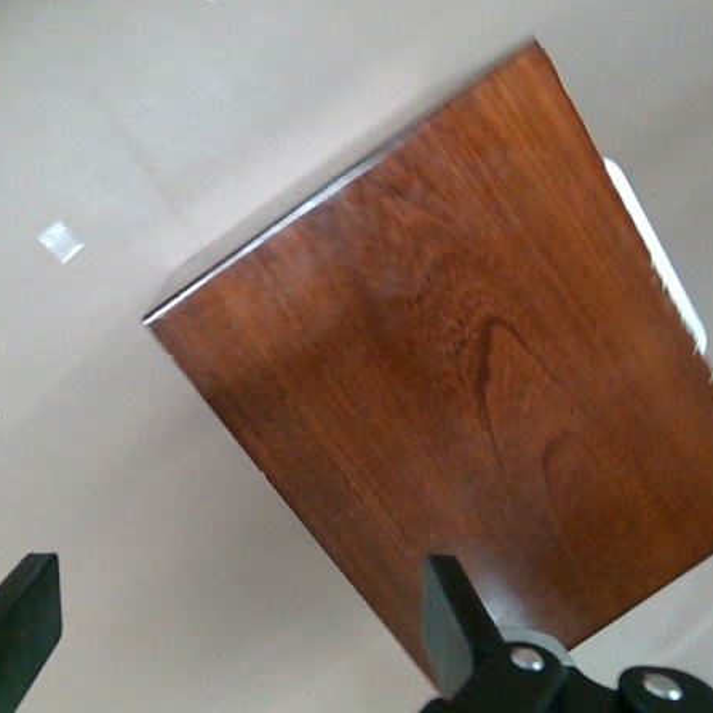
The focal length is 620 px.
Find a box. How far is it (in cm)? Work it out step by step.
Position in the image: (470, 408)
Opposite edges: (307, 527), (655, 272)
Apparent span = sqrt((655 - 307)^2 + (527 - 272)^2) = 431 px
Physical span: about 24.8 cm
Distance = focal length * physical span / apparent span = 620 * 24.8 / 431 = 35.7 cm
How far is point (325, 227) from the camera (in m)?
0.328
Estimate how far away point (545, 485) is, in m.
0.372
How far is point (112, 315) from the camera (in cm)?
53.5
